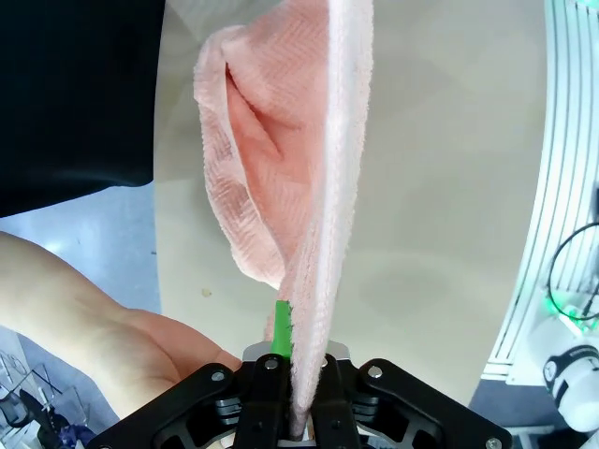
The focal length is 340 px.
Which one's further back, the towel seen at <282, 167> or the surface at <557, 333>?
The surface at <557, 333>.
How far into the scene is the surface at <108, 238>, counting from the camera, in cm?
172.7 centimetres.
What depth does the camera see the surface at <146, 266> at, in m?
1.700 metres.
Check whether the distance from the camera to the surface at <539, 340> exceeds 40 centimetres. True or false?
True.
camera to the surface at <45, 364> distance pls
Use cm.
229.9 centimetres.
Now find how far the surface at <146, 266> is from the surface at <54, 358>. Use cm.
163.7 centimetres.
